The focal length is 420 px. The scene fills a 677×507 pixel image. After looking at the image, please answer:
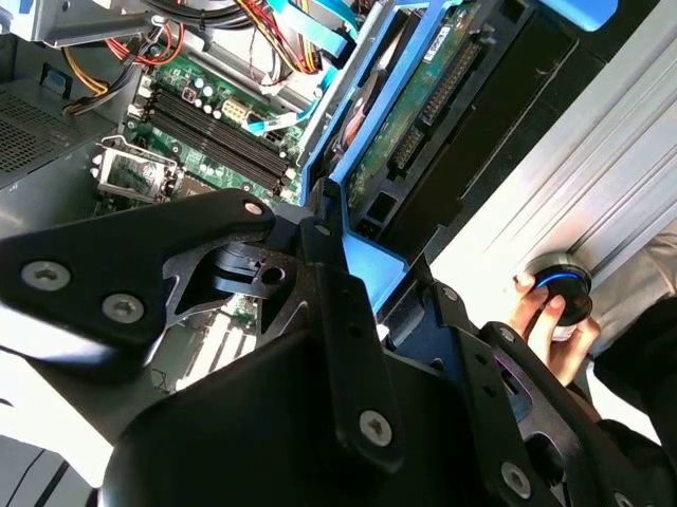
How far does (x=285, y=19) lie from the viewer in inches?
7.24

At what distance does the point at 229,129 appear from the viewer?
37.6 centimetres

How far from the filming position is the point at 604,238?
1.415ft

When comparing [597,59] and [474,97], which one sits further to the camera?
[597,59]

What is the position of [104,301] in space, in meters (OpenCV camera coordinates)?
(-0.038, 0.008, 0.067)

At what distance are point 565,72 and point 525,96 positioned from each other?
10.9 centimetres

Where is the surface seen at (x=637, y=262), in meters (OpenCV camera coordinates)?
(0.495, 0.019, 0.682)

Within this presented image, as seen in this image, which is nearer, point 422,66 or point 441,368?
point 441,368

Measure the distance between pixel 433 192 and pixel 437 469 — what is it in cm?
8.1

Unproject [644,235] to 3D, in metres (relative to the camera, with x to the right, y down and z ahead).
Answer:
(0.316, -0.016, 0.425)

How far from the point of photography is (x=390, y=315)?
137 millimetres

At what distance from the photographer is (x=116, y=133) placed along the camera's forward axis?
39.0 cm

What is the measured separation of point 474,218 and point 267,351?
390mm

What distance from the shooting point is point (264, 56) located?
357mm

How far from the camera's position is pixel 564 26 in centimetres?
10.4

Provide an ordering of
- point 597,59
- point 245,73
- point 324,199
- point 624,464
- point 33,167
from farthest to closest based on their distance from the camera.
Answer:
point 245,73
point 33,167
point 597,59
point 324,199
point 624,464

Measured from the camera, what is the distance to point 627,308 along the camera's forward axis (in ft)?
2.303

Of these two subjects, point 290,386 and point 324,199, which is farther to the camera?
point 324,199

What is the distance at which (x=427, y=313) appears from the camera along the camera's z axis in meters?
0.121

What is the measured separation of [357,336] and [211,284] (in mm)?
41

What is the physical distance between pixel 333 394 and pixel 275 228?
59mm

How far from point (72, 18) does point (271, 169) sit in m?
0.188

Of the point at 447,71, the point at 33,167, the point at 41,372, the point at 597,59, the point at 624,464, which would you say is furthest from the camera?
the point at 33,167
